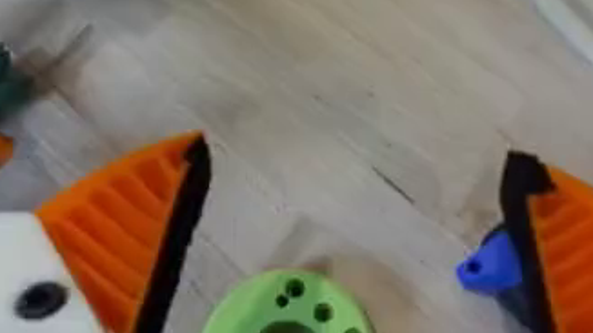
(1) Tell me if the spot at (130, 90) is nearer to the camera than 500mm.
(A) Yes
(B) No
Solution: A
(2) what's the gap in depth from the spot at (444, 219) to the spot at (66, 11)
(A) 33mm
(B) 71mm
Solution: B
(3) Please tell me the depth of the spot at (377, 181) as seen from the camera.
(A) 375mm
(B) 825mm
(C) 3994mm
(D) 1816mm
Solution: A
(4) Compute the depth of the spot at (70, 153) in camera coordinates.
(A) 613mm
(B) 402mm
Solution: B
(5) How much distance separates the camera from the spot at (322, 20)?
(A) 93mm
(B) 869mm
(C) 196mm
(D) 413mm
Solution: D
